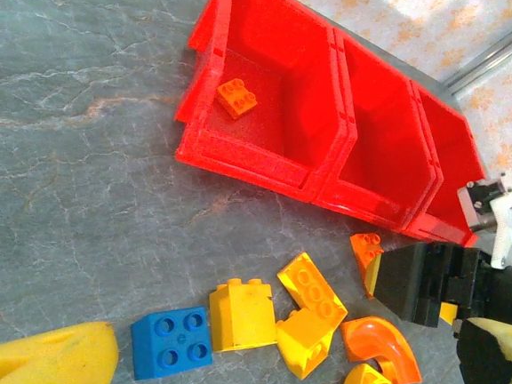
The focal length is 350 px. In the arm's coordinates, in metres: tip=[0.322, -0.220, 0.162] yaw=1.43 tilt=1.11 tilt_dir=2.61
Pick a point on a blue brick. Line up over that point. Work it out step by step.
Blue brick: at (173, 340)
Where the gripper would land: (147, 372)
Gap right in the picture ≈ 0.010 m
Gap up in the picture ≈ 0.017 m
Picture right, in the arm's axes = (cos(yaw), sin(yaw)) = (cos(1.43), sin(1.43)) = (0.140, 0.990)
Picture up, in the arm's axes = (-sin(yaw), cos(yaw)) = (-0.990, 0.140)
Move = gap right * picture right + gap up * picture up = 0.010 * (0.140, 0.990) + 0.017 * (-0.990, 0.140) = (-0.015, 0.012) m
New position = tip + move = (0.322, -0.220) + (-0.015, 0.012) = (0.307, -0.208) m
Length of the move = sqrt((-0.015)^2 + 0.012^2) = 0.019 m
Lined up already (within 0.02 m)? 0.019 < 0.02, so yes
